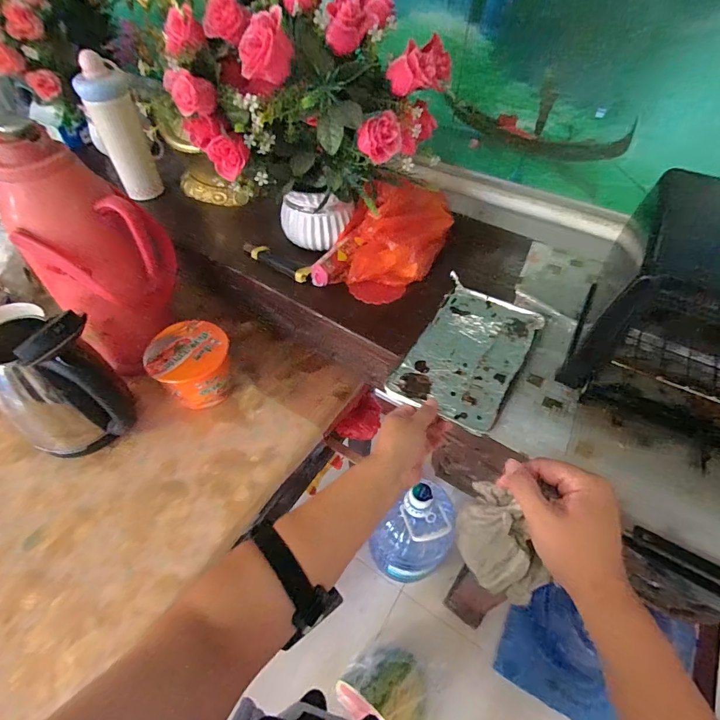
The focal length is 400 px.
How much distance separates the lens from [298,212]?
681 mm

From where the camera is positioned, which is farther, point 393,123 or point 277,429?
point 277,429

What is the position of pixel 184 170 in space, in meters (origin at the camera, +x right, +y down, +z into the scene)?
(-0.379, -0.409, 0.872)

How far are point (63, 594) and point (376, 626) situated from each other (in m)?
1.04

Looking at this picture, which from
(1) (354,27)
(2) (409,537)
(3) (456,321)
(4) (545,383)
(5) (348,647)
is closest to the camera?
(1) (354,27)

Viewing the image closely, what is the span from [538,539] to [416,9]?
2.655 ft

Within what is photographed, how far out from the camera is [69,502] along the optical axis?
621mm

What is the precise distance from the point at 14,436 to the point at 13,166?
43.7cm

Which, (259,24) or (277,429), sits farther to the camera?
(277,429)

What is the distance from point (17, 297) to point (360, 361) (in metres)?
0.77

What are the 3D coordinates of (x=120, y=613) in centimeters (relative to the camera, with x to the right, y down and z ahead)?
(-31.4, 33.3, 52.7)

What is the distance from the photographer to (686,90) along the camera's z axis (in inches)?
22.04

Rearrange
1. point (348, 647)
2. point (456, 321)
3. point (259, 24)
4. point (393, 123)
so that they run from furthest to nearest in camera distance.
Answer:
point (348, 647) → point (456, 321) → point (393, 123) → point (259, 24)

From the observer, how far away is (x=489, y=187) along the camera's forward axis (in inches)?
30.41

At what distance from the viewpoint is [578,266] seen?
2.173 feet

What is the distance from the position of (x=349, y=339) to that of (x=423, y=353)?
196 mm

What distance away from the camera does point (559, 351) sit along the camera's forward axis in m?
0.56

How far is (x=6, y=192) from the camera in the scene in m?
0.54

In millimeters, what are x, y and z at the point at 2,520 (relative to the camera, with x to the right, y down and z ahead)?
(-534, 240, 602)

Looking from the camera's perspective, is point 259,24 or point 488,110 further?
point 488,110

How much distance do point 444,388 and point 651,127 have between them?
51.7 centimetres

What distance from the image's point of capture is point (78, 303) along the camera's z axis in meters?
0.65

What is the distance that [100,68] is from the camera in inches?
27.40
